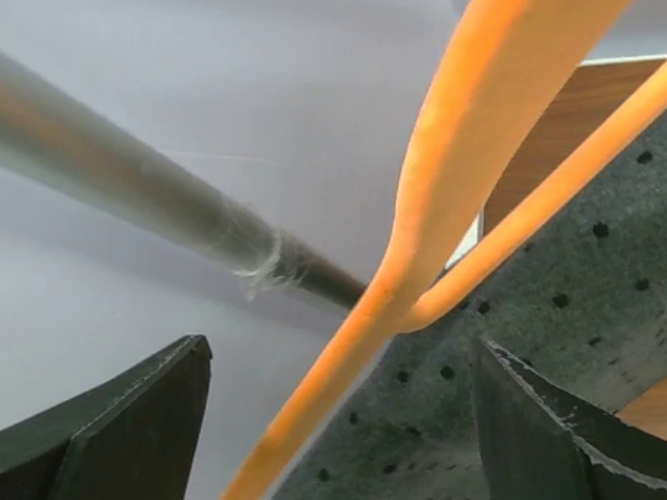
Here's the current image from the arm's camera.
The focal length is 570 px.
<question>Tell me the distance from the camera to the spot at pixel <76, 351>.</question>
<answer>approx. 0.219m</answer>
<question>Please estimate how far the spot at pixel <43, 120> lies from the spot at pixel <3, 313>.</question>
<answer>approx. 0.103m</answer>
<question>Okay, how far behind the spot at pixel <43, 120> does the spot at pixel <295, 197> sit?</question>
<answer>approx. 0.209m</answer>
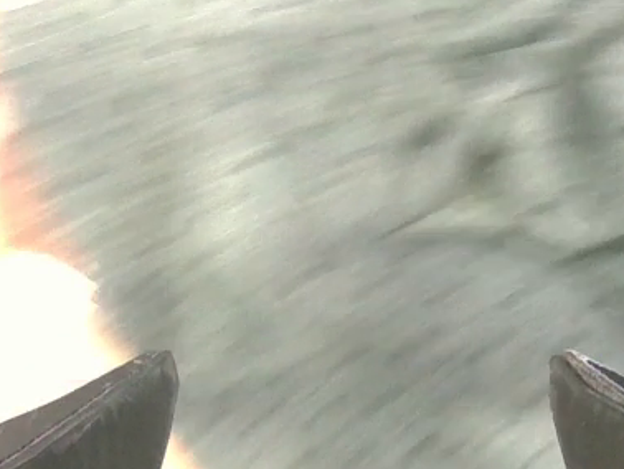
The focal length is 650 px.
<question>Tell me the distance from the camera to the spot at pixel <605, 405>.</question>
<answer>approx. 0.108m</answer>
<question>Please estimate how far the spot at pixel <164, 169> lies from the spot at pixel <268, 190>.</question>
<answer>approx. 0.053m</answer>
